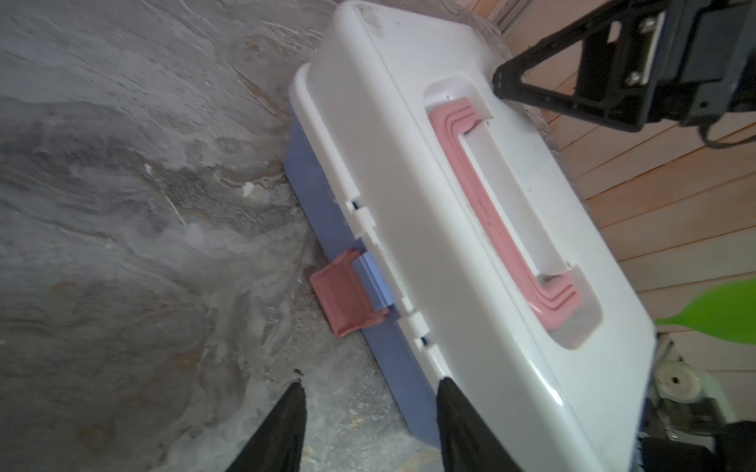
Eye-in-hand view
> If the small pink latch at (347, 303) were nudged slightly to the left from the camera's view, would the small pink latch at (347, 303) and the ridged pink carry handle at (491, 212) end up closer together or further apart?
further apart
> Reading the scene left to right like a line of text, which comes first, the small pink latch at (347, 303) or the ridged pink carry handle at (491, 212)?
the small pink latch
